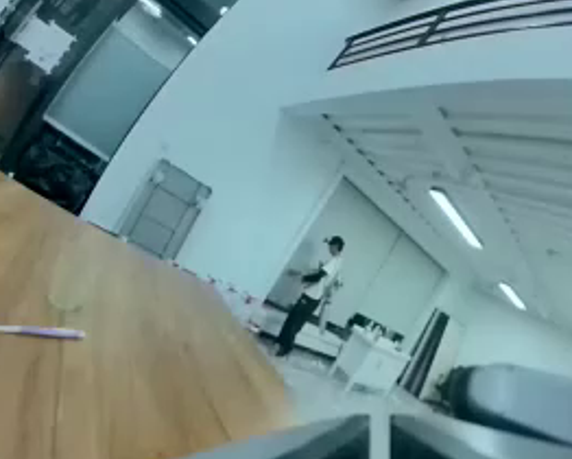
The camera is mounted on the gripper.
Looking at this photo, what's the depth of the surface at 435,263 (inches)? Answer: 211.8
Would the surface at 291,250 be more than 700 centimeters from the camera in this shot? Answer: Nope.
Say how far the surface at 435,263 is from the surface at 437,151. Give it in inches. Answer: 140.1
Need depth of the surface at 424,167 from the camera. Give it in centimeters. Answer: 317.7
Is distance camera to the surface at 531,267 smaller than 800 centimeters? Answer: Yep.
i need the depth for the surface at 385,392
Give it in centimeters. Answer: 418.6
